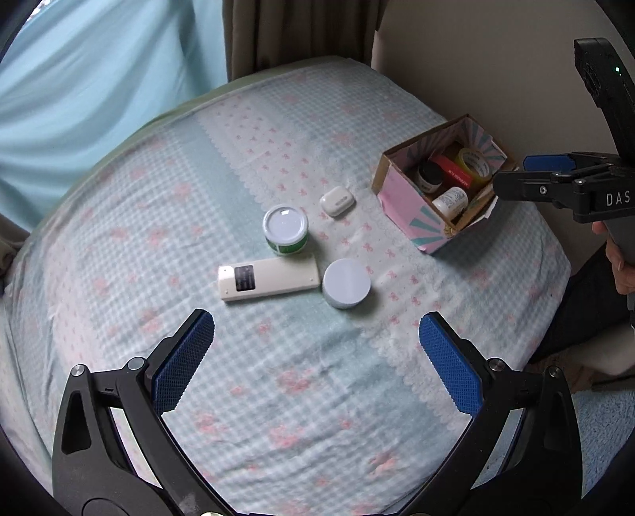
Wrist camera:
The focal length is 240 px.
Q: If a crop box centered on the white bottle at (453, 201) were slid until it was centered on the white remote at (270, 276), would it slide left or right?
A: Left.
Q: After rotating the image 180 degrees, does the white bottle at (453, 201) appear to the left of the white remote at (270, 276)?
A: Yes.
